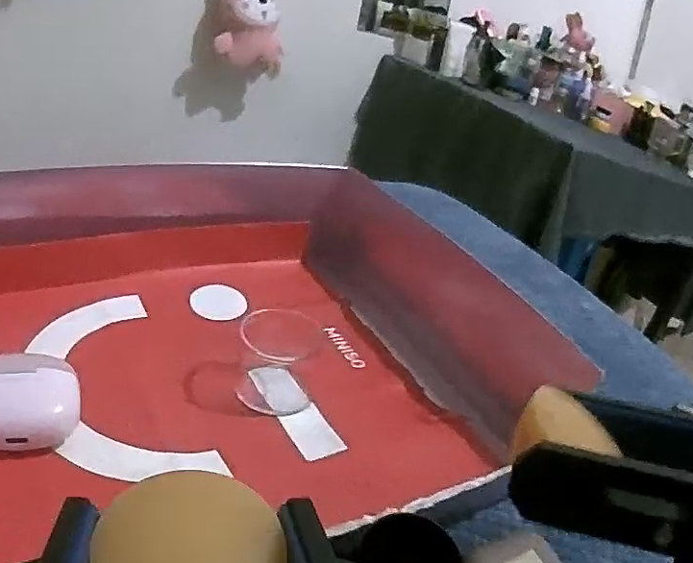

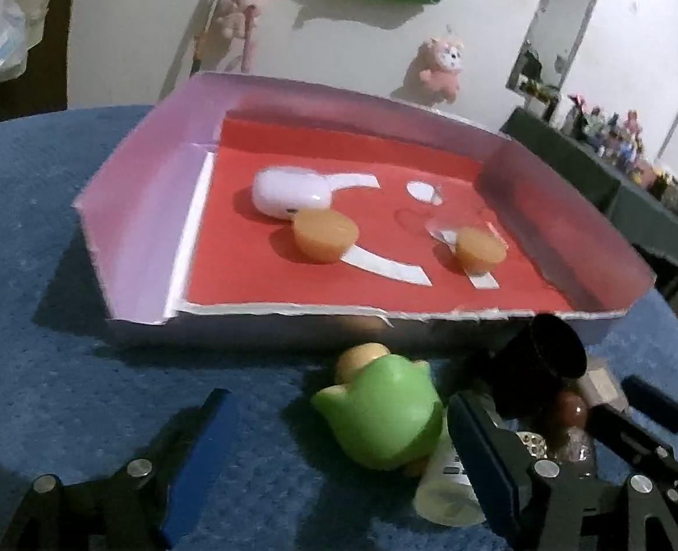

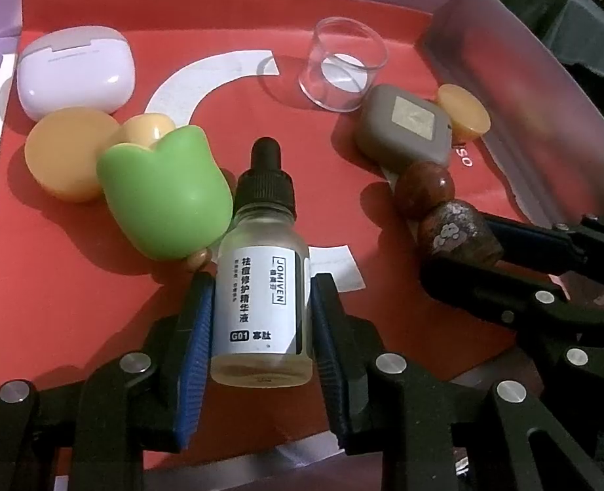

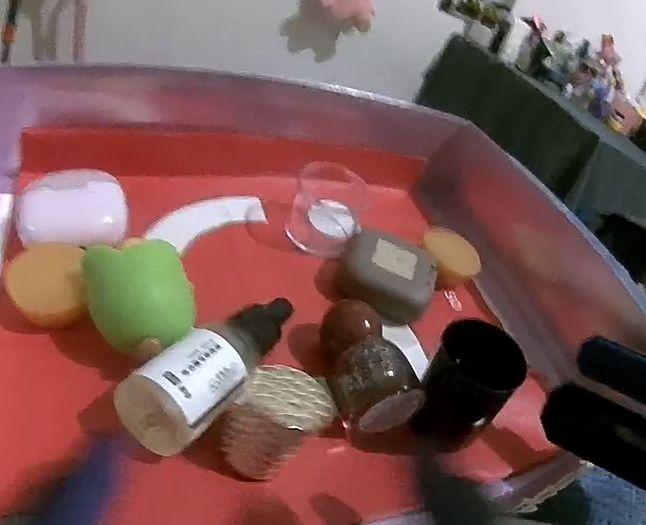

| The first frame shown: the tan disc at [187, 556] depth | 9.8 cm. |
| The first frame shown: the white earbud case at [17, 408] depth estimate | 19.8 cm. |
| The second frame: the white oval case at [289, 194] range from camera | 21.4 cm. |
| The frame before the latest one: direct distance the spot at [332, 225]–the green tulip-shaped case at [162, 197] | 7.6 cm. |
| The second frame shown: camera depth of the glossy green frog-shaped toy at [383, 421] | 10.5 cm. |
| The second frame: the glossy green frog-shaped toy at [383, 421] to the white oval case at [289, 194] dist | 15.1 cm. |
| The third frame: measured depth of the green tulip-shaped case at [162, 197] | 10.9 cm. |
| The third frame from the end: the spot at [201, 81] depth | 24.8 cm. |
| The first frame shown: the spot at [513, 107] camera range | 136.6 cm. |
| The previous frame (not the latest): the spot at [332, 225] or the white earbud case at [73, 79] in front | The white earbud case at [73, 79]. |
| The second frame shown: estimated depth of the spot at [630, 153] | 122.3 cm. |
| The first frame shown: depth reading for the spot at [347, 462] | 25.4 cm. |
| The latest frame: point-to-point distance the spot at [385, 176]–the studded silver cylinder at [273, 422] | 21.8 cm. |
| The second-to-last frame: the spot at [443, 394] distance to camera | 7.4 cm. |
